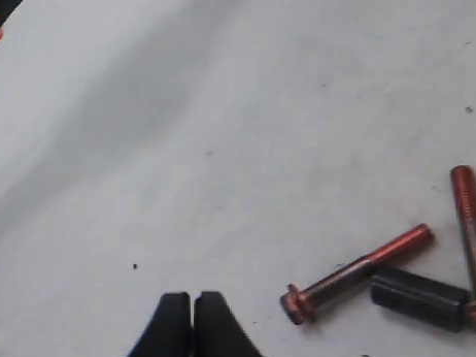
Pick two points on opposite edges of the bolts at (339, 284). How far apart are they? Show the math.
Real size ~ 6.9 cm
Edge pixels: (284, 311), (431, 242)
Size in pixels = sqrt((431 - 284)**2 + (311 - 242)**2) = 162 px
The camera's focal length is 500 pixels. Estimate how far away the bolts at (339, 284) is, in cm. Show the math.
Depth = focal length * real size / size in pixels = 500 * 6.9 / 162 = 21.3 cm
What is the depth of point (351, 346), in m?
0.217
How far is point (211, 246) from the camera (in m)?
0.282
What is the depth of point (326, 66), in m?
0.291
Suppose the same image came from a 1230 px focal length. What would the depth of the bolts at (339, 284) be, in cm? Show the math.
Depth = focal length * real size / size in pixels = 1230 * 6.9 / 162 = 52.4 cm
